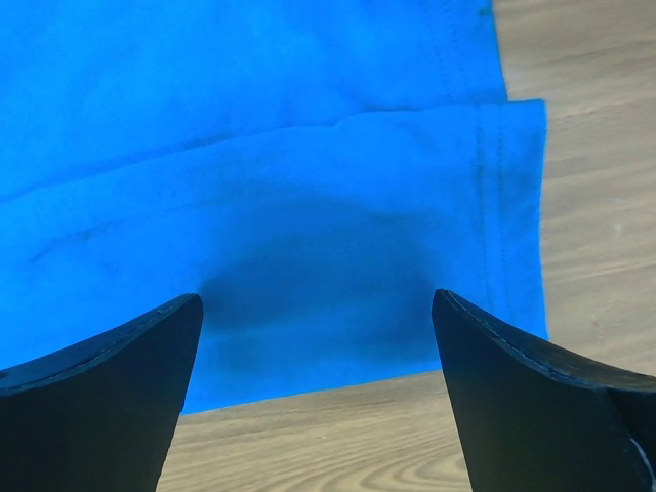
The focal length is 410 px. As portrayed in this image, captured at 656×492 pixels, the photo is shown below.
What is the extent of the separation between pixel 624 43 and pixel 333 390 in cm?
17.3

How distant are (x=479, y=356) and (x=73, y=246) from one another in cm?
14.9

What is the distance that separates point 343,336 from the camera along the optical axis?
170mm

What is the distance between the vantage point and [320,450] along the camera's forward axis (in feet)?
0.617

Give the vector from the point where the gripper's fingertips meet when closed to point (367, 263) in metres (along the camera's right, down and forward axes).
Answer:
(0.020, -0.013, 0.012)

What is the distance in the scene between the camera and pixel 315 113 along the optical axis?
0.144m

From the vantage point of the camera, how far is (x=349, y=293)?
0.164 meters

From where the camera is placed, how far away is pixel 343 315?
167 mm

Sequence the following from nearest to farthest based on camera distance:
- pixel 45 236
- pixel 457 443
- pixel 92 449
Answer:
1. pixel 92 449
2. pixel 45 236
3. pixel 457 443

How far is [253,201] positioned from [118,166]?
5.0cm

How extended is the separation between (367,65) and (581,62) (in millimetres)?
76

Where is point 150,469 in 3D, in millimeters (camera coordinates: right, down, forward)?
(-48, 59, 107)

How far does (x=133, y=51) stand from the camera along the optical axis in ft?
0.444

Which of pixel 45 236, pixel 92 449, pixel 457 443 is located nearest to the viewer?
pixel 92 449

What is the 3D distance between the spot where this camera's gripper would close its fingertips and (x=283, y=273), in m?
0.020

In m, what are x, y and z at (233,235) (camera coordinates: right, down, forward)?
(-0.037, -0.005, 0.155)

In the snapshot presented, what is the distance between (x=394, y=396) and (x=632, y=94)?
0.495 feet

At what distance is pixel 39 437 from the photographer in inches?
2.64

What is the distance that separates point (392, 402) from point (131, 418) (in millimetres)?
117

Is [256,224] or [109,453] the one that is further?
[256,224]

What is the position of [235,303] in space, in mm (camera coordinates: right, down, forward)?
(-38, 22, 164)

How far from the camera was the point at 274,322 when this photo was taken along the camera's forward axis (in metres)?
0.167

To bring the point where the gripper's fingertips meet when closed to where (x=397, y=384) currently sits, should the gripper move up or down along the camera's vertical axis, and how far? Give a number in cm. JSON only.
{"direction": "down", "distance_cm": 4.1}

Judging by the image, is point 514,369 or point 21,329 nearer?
point 514,369

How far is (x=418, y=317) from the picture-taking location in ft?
0.552

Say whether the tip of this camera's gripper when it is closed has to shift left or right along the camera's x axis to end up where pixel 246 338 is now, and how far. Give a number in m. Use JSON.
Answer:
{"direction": "left", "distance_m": 0.030}

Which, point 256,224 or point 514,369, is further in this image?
point 256,224
